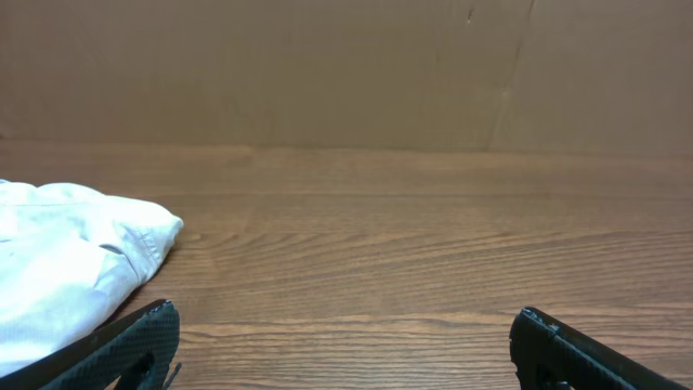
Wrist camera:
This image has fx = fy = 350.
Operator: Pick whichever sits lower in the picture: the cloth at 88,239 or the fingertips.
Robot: The fingertips are lower in the picture.
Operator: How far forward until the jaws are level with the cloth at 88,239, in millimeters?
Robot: About 160mm, forward only.
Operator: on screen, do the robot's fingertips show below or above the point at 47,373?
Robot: The robot's fingertips appear above the point at 47,373 in the picture.
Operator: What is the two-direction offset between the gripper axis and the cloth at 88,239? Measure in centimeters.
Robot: Move 20.4cm to the left and 8.0cm down.
